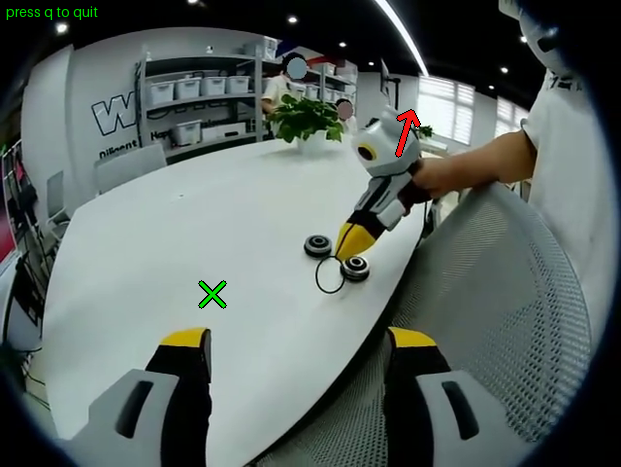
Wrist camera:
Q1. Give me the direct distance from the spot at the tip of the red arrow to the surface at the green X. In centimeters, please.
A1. About 612.3 cm.

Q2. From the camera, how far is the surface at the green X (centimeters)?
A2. About 24.9 cm.

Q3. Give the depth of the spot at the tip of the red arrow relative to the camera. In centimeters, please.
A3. About 428.5 cm.

